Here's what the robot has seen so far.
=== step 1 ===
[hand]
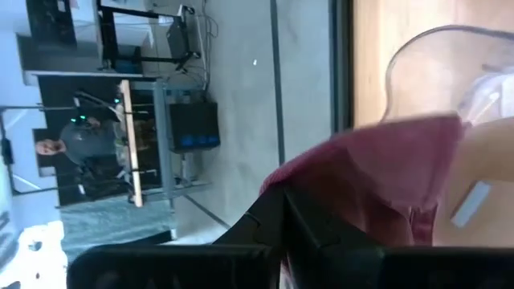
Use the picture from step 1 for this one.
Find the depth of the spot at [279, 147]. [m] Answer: 1.89 m or so.
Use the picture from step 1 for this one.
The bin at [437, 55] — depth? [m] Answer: Its depth is about 0.23 m.
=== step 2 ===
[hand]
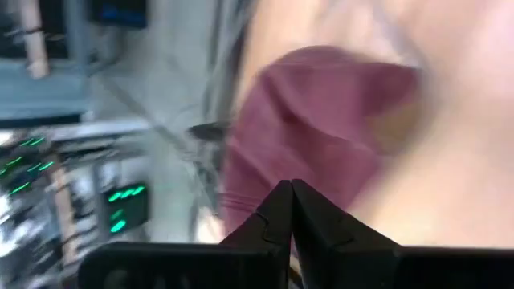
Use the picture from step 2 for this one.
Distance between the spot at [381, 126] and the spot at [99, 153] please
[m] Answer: About 3.14 m.
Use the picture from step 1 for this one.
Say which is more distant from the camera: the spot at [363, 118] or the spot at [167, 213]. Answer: The spot at [167, 213] is further away.
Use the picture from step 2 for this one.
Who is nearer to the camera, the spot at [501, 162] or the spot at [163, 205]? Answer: It's the spot at [501, 162].
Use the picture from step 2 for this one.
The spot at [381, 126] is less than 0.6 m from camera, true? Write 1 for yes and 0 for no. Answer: 1
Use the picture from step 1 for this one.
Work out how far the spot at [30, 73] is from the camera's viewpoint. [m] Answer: Roughly 3.18 m.
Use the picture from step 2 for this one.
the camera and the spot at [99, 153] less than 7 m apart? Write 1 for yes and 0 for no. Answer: 1
